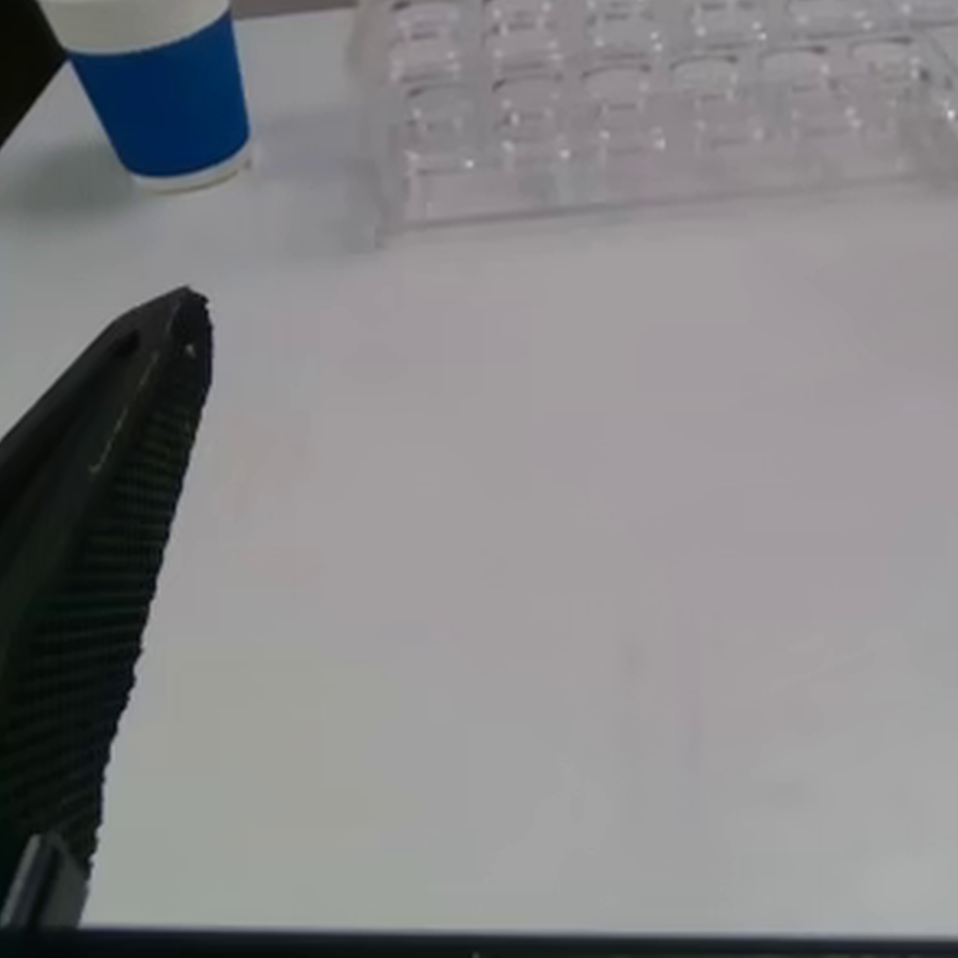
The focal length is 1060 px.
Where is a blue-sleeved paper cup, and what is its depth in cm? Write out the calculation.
Location: (145, 40)
Opposite edges: (84, 92), (232, 41)
Apparent size = √((232 - 84)² + (92 - 41)²) = 157 px
True size ≈ 6.4 cm
Distance from the camera = focal length × true size / apparent size = 1060 × 6.4 / 157 = 43.2 cm
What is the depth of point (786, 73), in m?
0.391
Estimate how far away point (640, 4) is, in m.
0.402
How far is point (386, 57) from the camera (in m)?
0.393
